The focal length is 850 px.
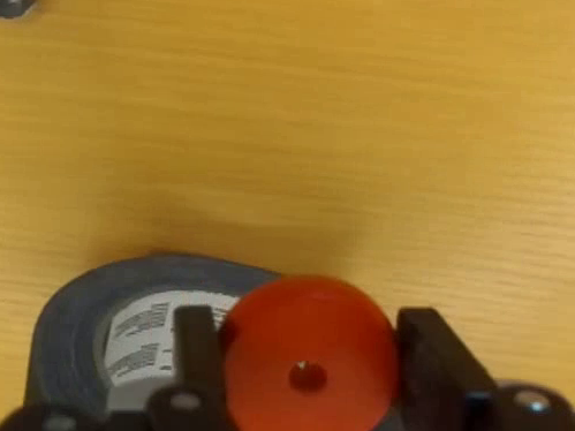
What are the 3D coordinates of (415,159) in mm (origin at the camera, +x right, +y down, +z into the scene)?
(43, -19, 301)

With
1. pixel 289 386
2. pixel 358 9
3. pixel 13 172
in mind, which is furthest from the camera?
pixel 13 172

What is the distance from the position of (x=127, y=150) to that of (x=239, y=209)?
46 millimetres

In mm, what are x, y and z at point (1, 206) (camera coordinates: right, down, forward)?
(-107, -3, 307)

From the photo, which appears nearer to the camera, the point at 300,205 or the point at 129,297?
the point at 129,297

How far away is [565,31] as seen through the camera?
11.05 inches

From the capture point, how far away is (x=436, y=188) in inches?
12.07

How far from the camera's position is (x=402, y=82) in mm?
287

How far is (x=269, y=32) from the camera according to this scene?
278mm

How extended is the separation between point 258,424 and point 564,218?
18.2 cm

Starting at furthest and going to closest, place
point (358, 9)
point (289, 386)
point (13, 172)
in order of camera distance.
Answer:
1. point (13, 172)
2. point (358, 9)
3. point (289, 386)

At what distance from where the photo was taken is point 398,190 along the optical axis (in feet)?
1.01

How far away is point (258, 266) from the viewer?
32.1 cm

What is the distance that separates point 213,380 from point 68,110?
180 mm

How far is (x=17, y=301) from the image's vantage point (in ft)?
1.07

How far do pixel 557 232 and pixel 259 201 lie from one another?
0.343 ft

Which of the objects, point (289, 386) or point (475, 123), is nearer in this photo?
point (289, 386)

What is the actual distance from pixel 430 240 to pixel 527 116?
5.4 cm

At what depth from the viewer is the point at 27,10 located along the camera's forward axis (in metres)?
0.26

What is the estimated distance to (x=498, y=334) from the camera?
0.34 metres

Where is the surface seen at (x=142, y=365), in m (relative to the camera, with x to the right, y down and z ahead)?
(-0.053, 0.055, 0.303)

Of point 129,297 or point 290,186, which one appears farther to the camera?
point 290,186

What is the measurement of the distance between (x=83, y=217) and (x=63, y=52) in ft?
0.21
